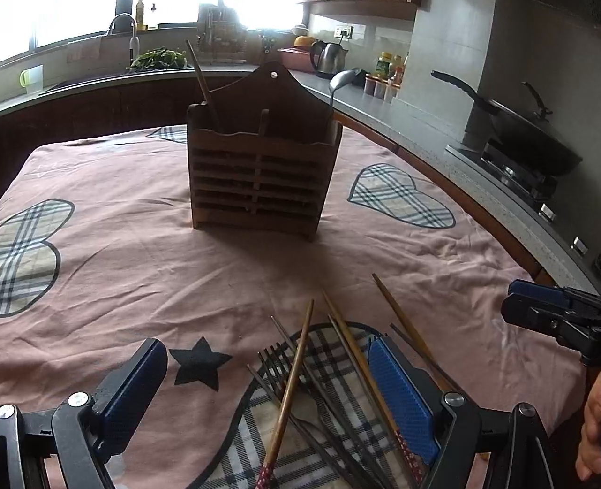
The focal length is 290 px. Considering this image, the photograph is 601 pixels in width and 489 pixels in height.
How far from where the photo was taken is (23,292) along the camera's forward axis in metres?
0.18

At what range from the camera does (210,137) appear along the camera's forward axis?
0.25 metres

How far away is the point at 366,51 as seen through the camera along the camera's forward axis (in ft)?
4.46

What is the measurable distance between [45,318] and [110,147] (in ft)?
1.34

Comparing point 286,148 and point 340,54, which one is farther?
point 340,54

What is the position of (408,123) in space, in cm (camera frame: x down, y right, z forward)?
(-37.3, 34.0, 79.9)

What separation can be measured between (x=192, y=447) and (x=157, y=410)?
3.6 centimetres

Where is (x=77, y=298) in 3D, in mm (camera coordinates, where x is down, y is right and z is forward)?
(47, -201, 202)

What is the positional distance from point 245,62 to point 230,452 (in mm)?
1888

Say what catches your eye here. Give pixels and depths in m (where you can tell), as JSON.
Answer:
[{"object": "ladle", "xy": [343, 78], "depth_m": 0.281}, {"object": "pink cloth", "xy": [130, 255], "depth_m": 0.258}, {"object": "wooden utensil holder", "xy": [263, 161], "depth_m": 0.274}, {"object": "stove", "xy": [517, 174]}, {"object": "chopstick", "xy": [203, 87], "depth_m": 0.271}]

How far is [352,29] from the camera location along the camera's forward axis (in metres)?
1.41

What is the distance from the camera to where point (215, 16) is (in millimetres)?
1242

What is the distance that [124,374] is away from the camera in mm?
75

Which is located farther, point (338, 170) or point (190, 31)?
point (190, 31)

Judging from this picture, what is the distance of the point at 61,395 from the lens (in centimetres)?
13.4

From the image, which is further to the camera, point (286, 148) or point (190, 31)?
point (190, 31)

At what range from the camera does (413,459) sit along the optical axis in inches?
6.28

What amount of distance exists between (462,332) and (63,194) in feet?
1.80
